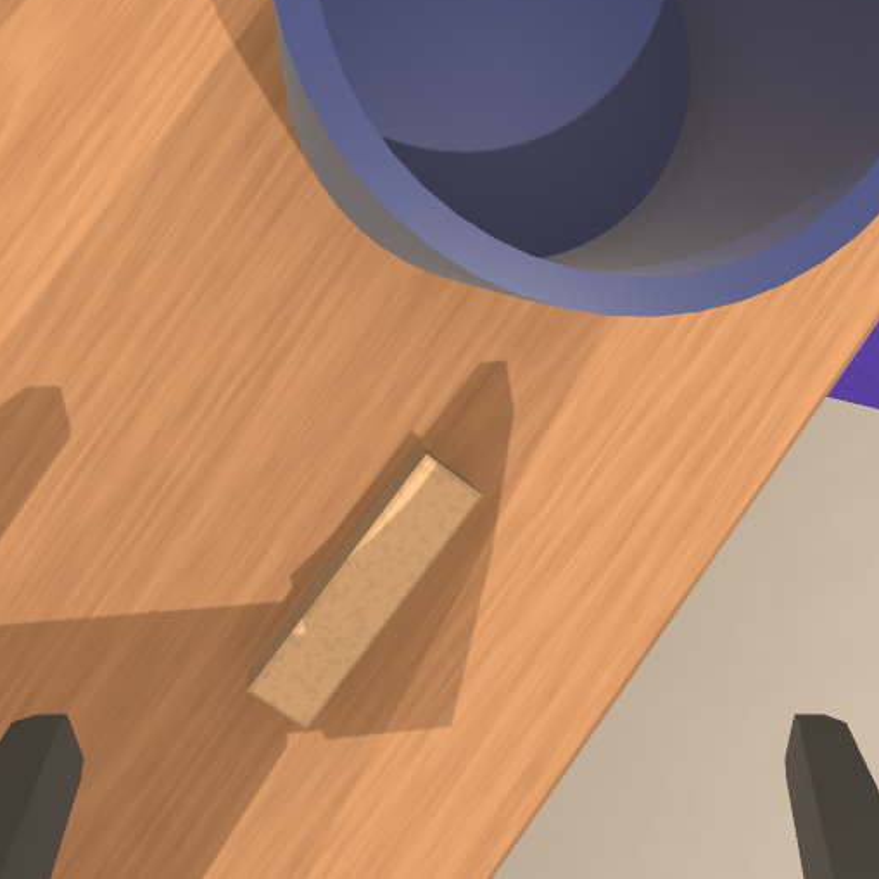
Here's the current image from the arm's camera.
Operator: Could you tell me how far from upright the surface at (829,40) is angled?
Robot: Approx. 1 degree.
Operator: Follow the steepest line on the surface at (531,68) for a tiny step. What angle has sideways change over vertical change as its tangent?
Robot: Approx. 90 degrees.
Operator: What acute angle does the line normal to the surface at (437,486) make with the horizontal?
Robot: Approx. 90 degrees.
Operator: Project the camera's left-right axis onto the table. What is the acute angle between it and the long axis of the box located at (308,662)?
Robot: Approx. 53 degrees.
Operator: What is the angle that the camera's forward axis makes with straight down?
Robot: Approx. 11 degrees.
